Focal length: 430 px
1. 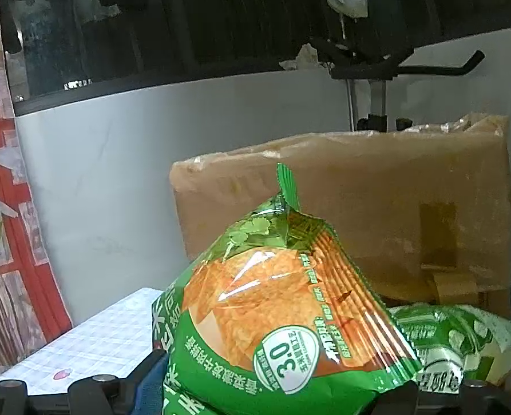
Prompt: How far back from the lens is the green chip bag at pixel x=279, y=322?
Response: Roughly 96mm

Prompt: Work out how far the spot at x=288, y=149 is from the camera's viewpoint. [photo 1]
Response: Roughly 336mm

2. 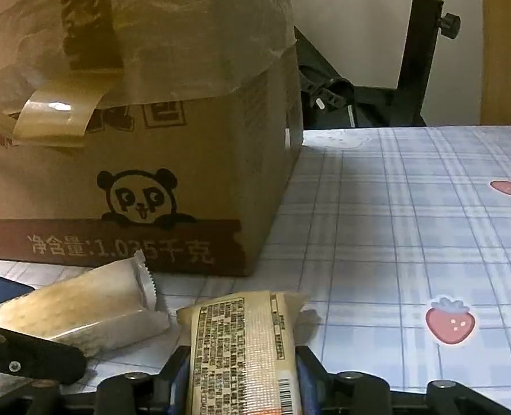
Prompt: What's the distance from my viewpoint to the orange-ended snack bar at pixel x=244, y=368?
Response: Roughly 120mm

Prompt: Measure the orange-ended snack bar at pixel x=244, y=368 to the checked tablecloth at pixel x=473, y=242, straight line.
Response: Roughly 178mm

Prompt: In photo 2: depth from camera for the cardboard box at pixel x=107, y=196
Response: Roughly 222mm

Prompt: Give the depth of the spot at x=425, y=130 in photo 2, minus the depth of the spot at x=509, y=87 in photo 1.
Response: -719mm

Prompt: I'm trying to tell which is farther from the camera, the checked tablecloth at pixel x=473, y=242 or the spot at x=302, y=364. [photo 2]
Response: The checked tablecloth at pixel x=473, y=242

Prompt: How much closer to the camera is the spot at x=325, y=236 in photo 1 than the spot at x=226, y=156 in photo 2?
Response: 70mm

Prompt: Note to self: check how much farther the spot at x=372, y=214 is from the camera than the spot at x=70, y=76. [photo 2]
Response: Roughly 96mm

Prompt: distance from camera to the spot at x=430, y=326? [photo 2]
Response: Roughly 180mm

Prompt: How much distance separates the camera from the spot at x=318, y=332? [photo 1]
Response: Roughly 93mm

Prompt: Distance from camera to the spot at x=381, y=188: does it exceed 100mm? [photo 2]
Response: Yes

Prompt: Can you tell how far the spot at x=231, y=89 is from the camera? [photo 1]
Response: Roughly 1528mm

